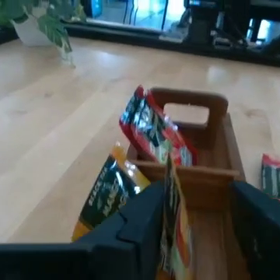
Question: How far away along the pointing direction is the red sachet seen at (152, 132) from the gripper fingertips?
Answer: Roughly 8 cm.

Question: Along the gripper's own up/down axis, how far is the dark green sachet seen at (108, 186) from the gripper's pointing line?
Answer: 1 cm down.

Question: I need to center on the dark green sachet seen at (108, 186). Shift left or right?
Answer: Left.

Question: Must the end effector translate rightward to align with the red sachet seen at (152, 132)?
Answer: Nope.

